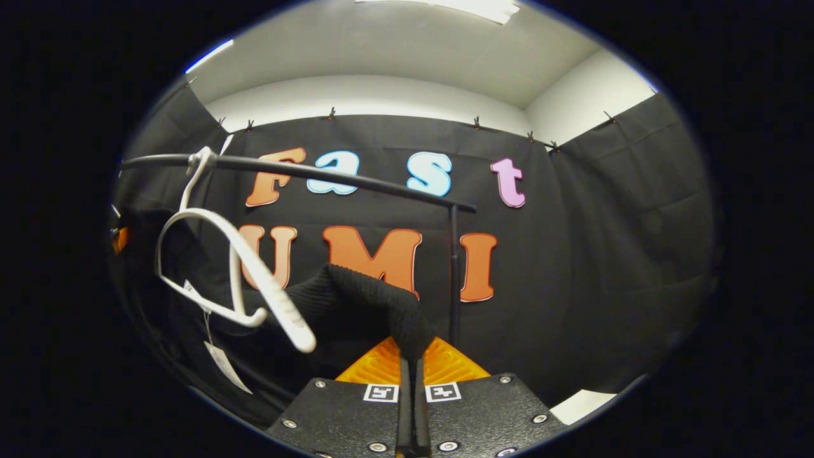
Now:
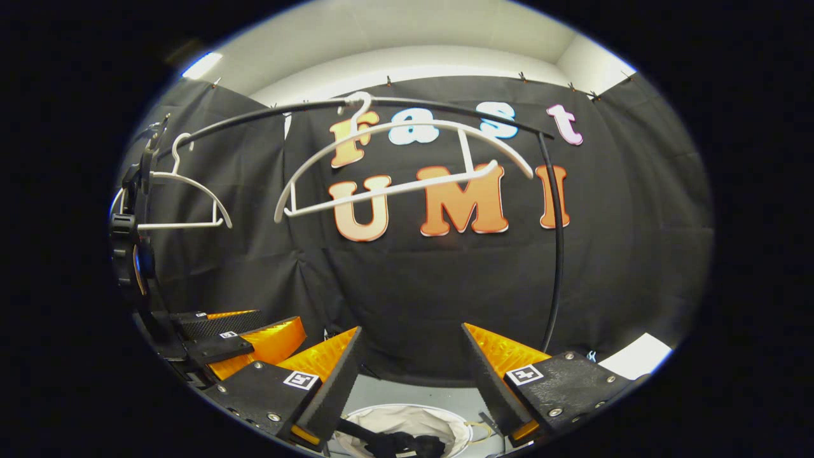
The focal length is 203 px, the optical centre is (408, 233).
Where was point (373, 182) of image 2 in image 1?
[279, 233]
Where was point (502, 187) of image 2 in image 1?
[416, 256]
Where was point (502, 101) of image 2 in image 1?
[442, 152]
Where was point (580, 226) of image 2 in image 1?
[505, 299]
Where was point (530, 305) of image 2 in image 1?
hidden
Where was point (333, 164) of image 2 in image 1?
[248, 202]
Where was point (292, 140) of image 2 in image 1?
[223, 162]
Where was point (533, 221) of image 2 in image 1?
[448, 295]
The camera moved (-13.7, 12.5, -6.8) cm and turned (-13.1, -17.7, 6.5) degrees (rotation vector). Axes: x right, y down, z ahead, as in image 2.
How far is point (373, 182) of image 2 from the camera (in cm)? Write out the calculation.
Same point in image 1: (279, 233)
Lens distortion: too large to triangulate
Depth ≈ 90.9 cm
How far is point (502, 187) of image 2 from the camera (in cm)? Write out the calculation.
Same point in image 1: (416, 256)
Lens distortion: too large to triangulate
Depth ≈ 76.2 cm
